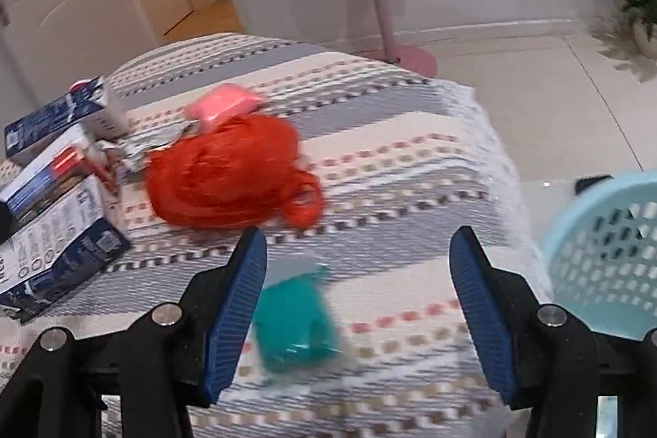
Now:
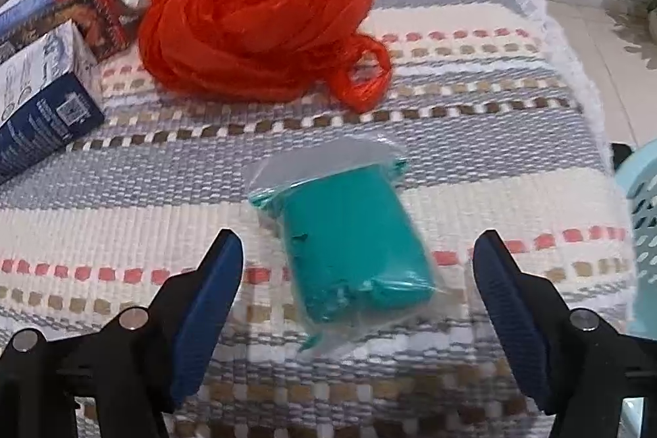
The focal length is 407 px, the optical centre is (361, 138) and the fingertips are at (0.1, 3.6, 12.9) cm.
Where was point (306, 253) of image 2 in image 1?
[262, 332]
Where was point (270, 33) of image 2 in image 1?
[229, 193]
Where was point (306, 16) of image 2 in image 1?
[250, 179]
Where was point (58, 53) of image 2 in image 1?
[90, 203]
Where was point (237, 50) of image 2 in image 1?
[211, 203]
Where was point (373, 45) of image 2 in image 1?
[308, 179]
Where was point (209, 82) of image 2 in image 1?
[198, 222]
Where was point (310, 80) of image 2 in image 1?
[269, 209]
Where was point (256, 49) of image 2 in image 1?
[224, 200]
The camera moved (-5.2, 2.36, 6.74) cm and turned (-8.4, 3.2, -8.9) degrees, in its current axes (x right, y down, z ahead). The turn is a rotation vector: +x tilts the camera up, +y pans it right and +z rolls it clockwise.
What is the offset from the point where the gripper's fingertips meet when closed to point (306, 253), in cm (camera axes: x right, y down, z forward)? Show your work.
Match in image 1: (262, 332)
Lens distortion: too large to triangulate
Estimated depth ≈ 11.3 cm
Right of the camera = (x − centre x) × depth / focal length = (306 − 361) × 11.3 / 407 = -1.5 cm
Down from the camera = (y − centre y) × depth / focal length = (253 − 138) × 11.3 / 407 = 3.2 cm
From the fingertips = (right, down, depth) − fingertips = (-1.5, 3.2, 11.3) − (0.1, 3.6, 12.9) = (-1.6, -0.4, -1.6) cm
Is that point where the fingertips would close? yes
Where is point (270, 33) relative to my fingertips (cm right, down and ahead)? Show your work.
Match in image 1: (229, 193)
Lens distortion: small
Corrected for the turn = (229, 193) rotated by (8.4, -3.2, 8.9) degrees = (202, 111)
Disparity in y = 111 − 33 = 78 px
Pixels from centre = 111 − 138 = -27 px
Depth = (focal length × move down − pixels from centre × move ahead) / disparity = (407 × 2.36 − (-27) × 6.74) / 78 = (960.52 − (-181.98)) / 78 = 1142.5 / 78 = 14.6 cm
Right of the camera ≈ -3.4 cm
Down from the camera ≈ -3.9 cm
From the fingertips = (right, down, depth) − fingertips = (-3.4, -3.9, 14.6) − (0.1, 3.6, 12.9) = (-3.5, -7.5, 1.7) cm
Is that point where the fingertips would close? no
